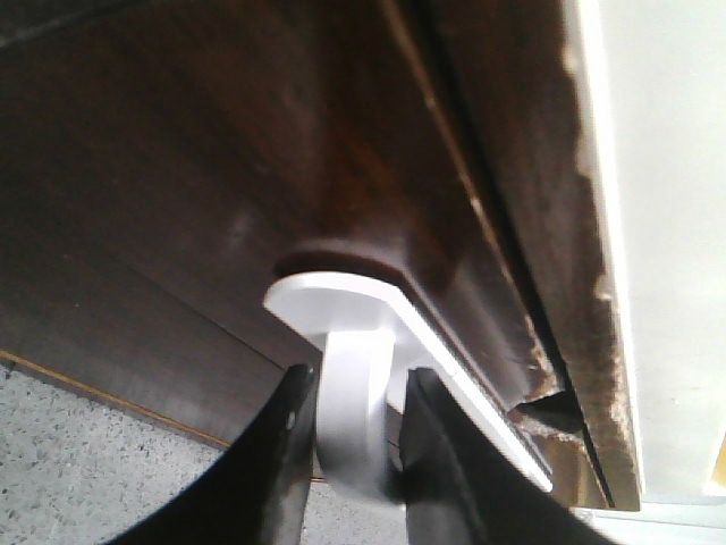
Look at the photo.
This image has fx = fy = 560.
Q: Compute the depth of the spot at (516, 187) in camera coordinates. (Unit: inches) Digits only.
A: 3.1
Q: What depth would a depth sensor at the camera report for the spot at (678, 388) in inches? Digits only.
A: 6.3
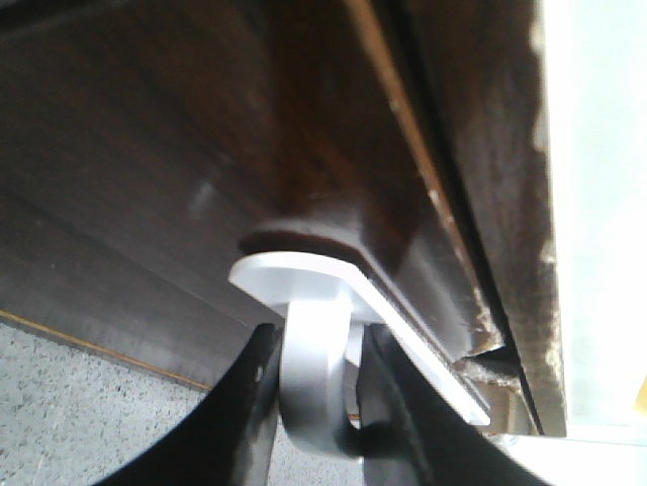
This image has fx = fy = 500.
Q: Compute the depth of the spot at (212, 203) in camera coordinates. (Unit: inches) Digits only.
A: 3.6
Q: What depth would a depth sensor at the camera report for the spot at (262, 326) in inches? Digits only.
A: 4.4
